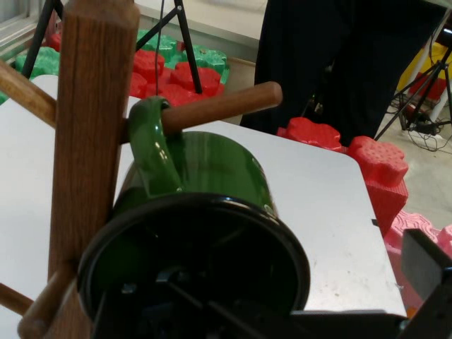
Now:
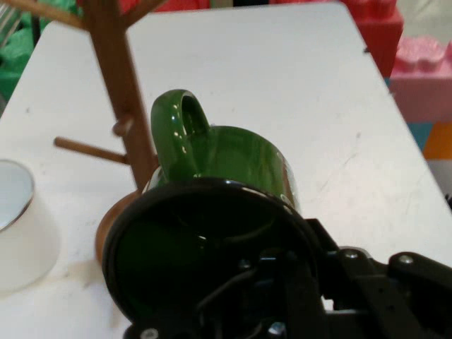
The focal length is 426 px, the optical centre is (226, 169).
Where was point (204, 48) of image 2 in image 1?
hidden
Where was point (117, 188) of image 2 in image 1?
hidden
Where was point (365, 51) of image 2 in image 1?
[374, 222]
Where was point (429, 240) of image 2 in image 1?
out of view
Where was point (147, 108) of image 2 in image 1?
hidden
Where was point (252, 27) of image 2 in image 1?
[259, 152]
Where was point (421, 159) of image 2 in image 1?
out of view
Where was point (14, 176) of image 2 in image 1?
out of view
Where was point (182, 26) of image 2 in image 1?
hidden
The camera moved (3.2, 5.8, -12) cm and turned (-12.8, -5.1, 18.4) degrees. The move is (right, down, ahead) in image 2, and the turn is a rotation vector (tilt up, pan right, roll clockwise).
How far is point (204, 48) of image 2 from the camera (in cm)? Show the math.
Same point in image 1: hidden, so can't triangulate
Depth ≈ 79.1 cm
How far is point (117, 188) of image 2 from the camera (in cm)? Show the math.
Same point in image 1: hidden, so can't triangulate
Depth ≈ 56.1 cm
